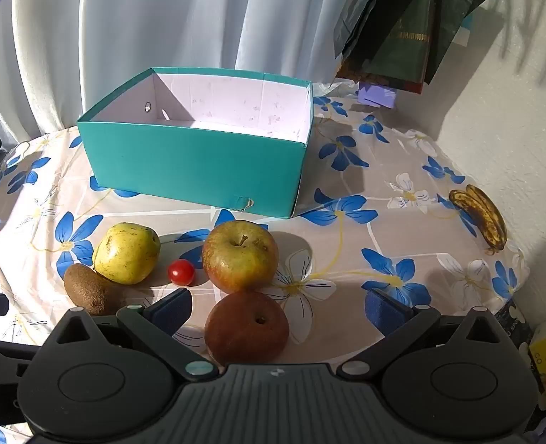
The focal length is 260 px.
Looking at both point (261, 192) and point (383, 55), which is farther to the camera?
point (383, 55)

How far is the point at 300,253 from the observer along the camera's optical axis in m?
0.295

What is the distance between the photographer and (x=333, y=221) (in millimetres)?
331

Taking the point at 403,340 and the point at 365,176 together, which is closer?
the point at 403,340

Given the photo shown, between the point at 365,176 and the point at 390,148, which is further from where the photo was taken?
the point at 390,148

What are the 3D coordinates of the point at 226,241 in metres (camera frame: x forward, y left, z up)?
(0.226, 0.040, -0.017)

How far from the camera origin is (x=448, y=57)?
0.412 metres

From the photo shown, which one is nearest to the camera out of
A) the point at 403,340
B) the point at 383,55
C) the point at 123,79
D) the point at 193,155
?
the point at 403,340

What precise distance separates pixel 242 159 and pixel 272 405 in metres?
0.246

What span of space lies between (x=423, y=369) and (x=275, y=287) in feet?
0.733

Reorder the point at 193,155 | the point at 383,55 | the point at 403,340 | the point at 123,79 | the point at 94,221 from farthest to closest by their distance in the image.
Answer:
the point at 123,79 → the point at 383,55 → the point at 94,221 → the point at 193,155 → the point at 403,340

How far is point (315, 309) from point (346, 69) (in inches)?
17.32

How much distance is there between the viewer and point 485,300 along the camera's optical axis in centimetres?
27.3

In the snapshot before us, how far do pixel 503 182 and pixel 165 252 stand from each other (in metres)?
0.620

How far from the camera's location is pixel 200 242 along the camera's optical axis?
0.288 m

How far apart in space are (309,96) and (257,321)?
1.026 feet

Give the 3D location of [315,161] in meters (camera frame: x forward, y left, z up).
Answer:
(0.407, -0.067, 0.096)

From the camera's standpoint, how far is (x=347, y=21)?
361 mm

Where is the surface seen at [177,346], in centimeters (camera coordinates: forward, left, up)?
(6.1, 2.5, -3.3)

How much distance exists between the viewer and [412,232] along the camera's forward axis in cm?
33.8

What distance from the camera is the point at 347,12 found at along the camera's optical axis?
1.220ft

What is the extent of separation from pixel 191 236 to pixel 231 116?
0.255 meters

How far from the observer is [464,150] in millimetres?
469
